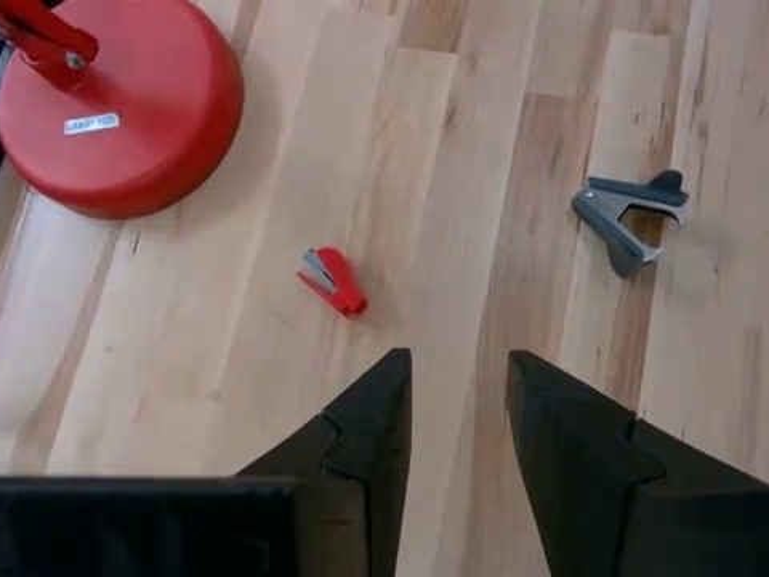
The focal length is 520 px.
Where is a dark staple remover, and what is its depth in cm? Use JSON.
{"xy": [630, 201], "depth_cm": 27.4}
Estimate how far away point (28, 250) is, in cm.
32.0
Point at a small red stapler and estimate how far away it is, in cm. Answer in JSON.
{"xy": [334, 282], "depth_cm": 28.1}
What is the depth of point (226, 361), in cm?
29.5
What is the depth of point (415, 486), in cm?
27.2
